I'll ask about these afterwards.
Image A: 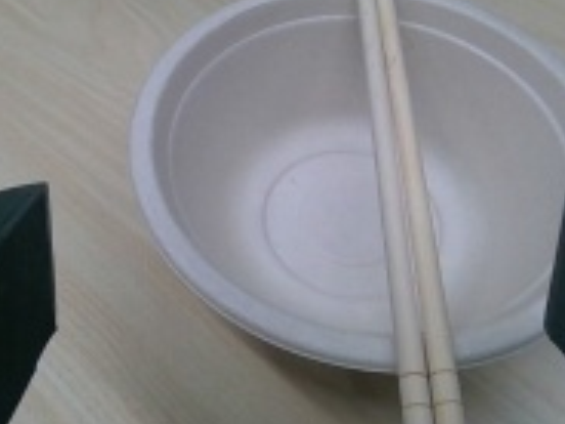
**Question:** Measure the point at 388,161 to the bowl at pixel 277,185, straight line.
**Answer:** 61 millimeters.

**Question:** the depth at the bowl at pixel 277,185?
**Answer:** 223 millimeters.

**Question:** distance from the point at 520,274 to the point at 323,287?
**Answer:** 55 millimeters.

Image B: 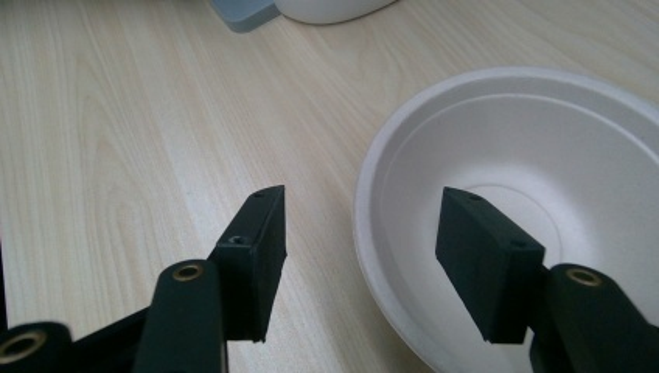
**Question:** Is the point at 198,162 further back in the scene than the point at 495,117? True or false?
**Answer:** True.

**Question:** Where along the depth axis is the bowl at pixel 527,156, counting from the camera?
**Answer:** 165 millimeters.

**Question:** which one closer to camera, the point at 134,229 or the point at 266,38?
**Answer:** The point at 134,229.

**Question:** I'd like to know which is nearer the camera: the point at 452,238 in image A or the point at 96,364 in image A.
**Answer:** The point at 96,364 in image A.

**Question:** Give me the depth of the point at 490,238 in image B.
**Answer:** 74 millimeters.

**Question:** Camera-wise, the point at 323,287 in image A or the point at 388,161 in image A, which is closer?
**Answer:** The point at 388,161 in image A.

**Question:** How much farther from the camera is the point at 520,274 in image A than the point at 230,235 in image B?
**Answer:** 108 millimeters.

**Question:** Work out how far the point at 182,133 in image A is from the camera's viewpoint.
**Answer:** 192 millimeters.

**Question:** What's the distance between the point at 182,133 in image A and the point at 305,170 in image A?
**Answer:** 52 millimeters.

